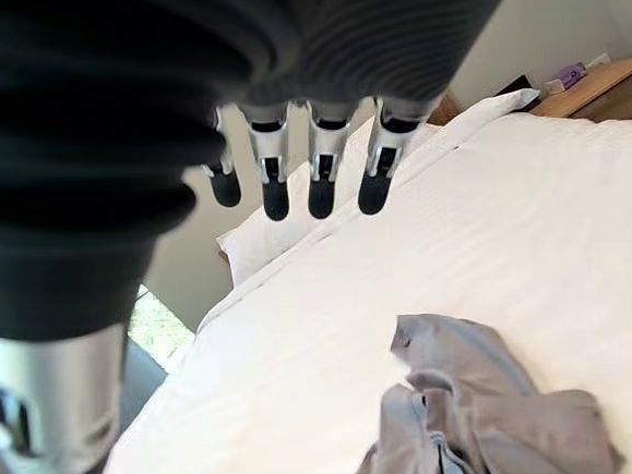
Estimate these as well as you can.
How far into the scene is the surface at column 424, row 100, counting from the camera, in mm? It's about 95 mm away.
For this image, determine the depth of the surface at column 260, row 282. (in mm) About 1169 mm.
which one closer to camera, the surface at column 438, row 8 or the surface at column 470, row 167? That's the surface at column 438, row 8.
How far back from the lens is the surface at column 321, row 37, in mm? Depth: 67 mm.
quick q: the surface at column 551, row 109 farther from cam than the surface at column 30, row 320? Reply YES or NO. YES
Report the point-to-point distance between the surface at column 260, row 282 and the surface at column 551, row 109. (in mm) Just about 1175 mm.
